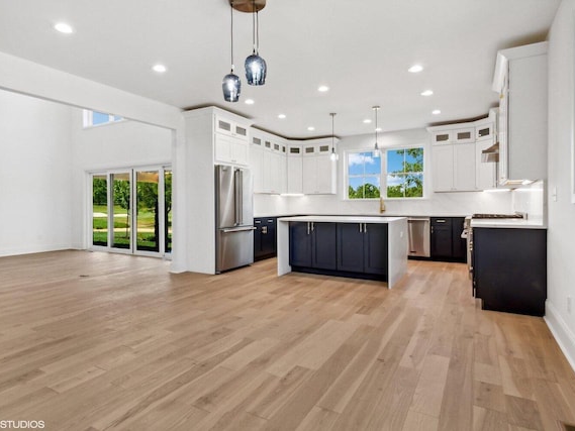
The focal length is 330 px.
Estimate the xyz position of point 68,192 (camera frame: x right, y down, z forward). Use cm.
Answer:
(-592, -63, 895)

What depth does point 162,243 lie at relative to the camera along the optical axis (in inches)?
301

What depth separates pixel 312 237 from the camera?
5391 millimetres

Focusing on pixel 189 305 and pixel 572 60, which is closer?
pixel 572 60

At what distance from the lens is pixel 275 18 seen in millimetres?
3025

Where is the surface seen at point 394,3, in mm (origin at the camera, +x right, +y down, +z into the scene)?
(907, -1797, 2808)

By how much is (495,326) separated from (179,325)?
2.98m

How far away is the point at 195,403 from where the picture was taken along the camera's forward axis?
6.28ft

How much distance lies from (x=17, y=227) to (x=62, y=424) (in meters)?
8.08

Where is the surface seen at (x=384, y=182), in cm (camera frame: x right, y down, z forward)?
(231, -79, 789)

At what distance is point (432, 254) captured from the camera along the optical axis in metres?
6.75

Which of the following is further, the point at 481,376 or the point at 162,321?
the point at 162,321

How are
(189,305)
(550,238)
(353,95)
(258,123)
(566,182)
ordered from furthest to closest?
(258,123), (353,95), (189,305), (550,238), (566,182)

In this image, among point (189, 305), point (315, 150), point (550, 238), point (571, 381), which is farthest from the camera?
point (315, 150)

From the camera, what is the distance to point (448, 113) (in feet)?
20.3

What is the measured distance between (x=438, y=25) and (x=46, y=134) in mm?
9250

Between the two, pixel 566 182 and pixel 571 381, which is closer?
pixel 571 381

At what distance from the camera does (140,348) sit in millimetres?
2657

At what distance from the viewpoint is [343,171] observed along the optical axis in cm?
831

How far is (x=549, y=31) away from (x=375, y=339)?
11.2ft

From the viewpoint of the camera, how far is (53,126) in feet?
28.2

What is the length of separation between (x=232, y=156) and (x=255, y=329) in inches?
147

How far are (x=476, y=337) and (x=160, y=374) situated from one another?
8.39 ft
